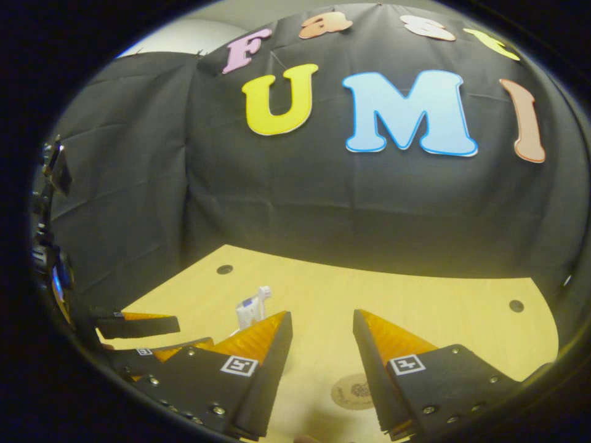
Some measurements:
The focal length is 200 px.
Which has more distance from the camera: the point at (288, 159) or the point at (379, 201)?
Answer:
point at (288, 159)
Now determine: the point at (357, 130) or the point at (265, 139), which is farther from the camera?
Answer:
point at (265, 139)
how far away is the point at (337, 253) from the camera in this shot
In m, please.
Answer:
0.64
